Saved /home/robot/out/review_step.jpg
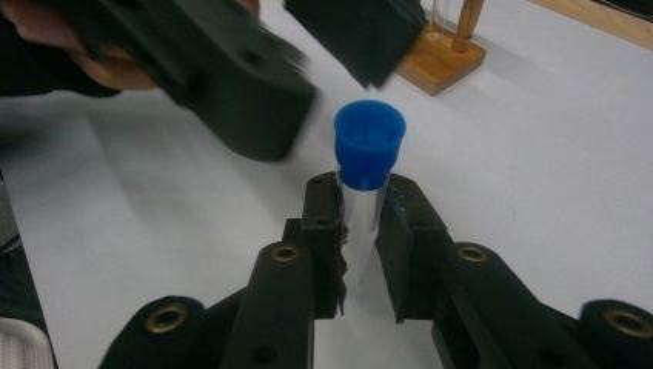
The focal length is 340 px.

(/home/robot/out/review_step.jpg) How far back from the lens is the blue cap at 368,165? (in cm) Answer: 6.8 cm
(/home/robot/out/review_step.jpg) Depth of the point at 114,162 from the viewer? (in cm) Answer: 24.5 cm
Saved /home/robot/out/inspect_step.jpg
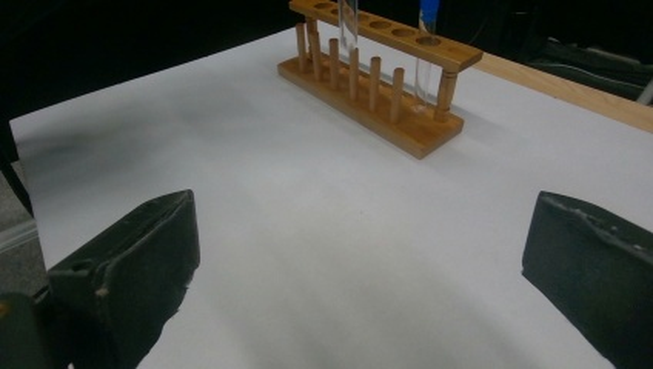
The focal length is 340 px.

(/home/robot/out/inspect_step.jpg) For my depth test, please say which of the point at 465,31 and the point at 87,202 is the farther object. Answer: the point at 465,31
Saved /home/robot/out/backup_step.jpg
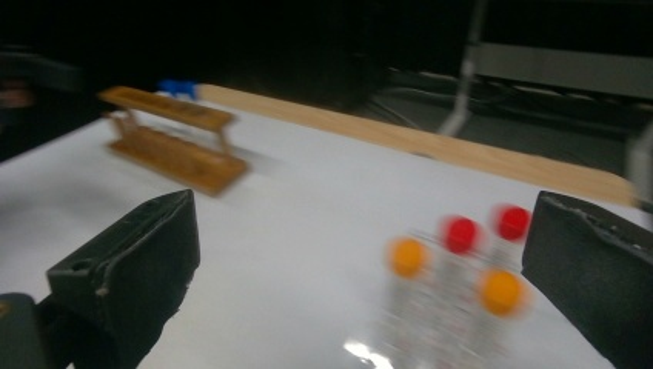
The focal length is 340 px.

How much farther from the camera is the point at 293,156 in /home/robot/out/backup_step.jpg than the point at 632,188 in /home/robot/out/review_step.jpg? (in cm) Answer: 25.6 cm
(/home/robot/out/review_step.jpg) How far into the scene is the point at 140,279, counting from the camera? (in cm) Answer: 19.4 cm
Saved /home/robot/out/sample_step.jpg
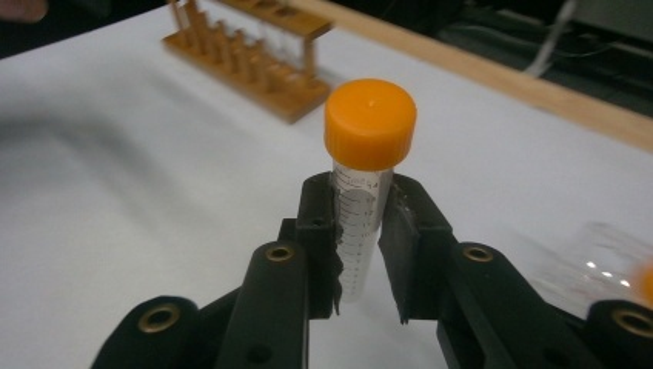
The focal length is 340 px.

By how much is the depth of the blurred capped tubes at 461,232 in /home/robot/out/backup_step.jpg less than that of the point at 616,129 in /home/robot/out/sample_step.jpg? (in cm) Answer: 19.1 cm
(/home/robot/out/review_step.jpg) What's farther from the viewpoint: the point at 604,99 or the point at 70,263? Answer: the point at 604,99
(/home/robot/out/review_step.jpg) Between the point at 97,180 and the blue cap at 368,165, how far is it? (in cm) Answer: 23.9 cm
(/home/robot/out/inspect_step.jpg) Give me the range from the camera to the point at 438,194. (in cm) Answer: 28.6 cm
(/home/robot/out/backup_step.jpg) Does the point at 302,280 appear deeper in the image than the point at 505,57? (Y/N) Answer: N
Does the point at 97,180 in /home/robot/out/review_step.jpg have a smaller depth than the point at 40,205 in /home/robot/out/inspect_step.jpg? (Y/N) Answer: Y
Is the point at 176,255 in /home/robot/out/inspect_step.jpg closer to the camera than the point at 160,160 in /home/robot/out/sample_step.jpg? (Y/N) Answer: Y
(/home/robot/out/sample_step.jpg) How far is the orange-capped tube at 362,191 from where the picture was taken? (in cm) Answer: 8.3 cm
